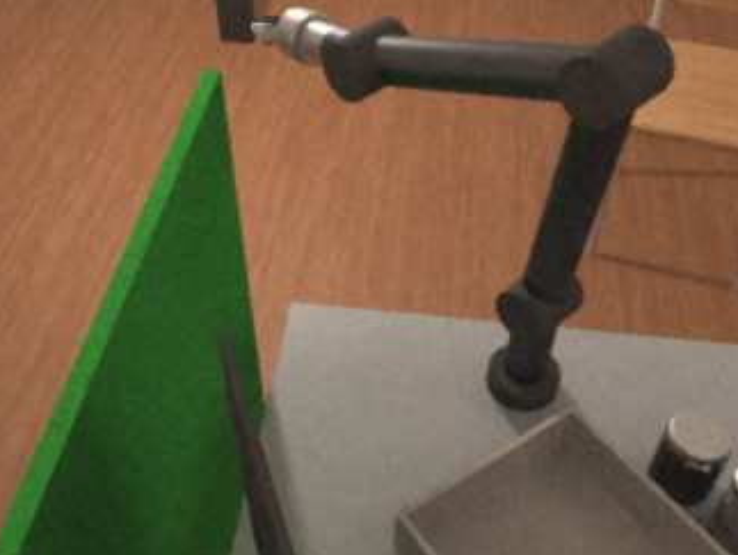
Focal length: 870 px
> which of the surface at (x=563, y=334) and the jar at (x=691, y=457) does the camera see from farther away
the surface at (x=563, y=334)
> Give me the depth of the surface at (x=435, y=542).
around 101.4 cm
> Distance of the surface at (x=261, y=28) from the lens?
around 110.8 cm
